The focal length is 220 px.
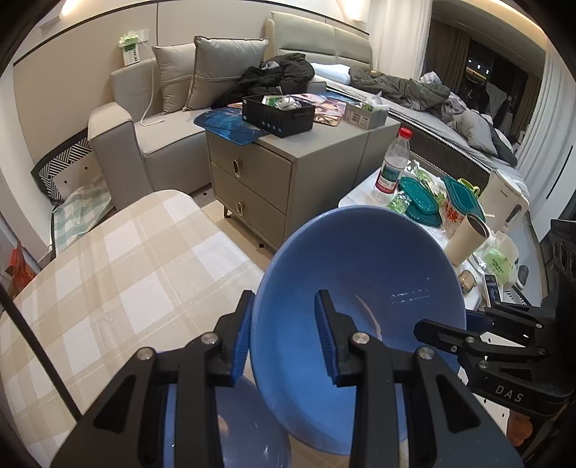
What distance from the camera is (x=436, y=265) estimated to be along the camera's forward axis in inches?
5.90

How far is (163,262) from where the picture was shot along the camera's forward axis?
312mm

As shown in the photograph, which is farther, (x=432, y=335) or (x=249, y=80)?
(x=249, y=80)

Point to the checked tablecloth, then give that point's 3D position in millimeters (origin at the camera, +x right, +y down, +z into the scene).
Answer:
(108,280), at (-296, 69, 275)

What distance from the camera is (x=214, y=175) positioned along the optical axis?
0.80 metres

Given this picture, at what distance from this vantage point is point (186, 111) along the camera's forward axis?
1.01 m

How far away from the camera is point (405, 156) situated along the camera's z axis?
1.595ft

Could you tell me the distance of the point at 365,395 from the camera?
0.170 feet

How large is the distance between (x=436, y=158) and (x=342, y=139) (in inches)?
37.48

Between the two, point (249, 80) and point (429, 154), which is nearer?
point (249, 80)

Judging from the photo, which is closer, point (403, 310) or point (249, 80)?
point (403, 310)

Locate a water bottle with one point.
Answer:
[392, 165]

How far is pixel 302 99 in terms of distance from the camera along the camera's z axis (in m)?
0.79

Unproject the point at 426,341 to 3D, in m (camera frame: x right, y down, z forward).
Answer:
(0.108, 0.079, 0.131)

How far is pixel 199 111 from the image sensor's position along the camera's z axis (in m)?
1.01

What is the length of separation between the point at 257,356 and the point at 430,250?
0.15 meters

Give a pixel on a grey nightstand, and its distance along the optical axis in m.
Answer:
(252,172), 0.607 m

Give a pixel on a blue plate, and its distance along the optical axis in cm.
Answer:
[230,424], 18.0 cm

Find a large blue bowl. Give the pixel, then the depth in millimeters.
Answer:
(363, 288), 178 millimeters

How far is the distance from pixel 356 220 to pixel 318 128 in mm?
533

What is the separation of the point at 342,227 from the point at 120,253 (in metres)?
0.37

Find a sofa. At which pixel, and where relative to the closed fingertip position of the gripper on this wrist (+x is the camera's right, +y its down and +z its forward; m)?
(158,144), offset (-0.537, -0.436, 0.628)

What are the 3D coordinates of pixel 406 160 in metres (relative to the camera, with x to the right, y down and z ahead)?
(0.318, -0.207, 0.494)
